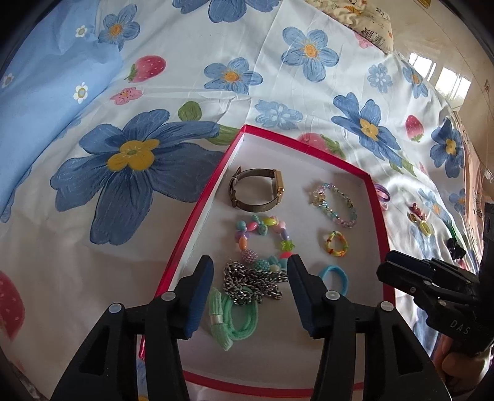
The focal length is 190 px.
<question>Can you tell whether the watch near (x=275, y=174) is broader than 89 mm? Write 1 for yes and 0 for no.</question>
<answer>0</answer>
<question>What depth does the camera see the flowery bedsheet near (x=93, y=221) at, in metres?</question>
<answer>0.167 m</answer>
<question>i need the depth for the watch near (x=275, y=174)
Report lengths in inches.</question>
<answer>8.2 in</answer>
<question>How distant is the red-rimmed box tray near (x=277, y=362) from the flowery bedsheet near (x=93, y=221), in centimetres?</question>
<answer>23.8 cm</answer>
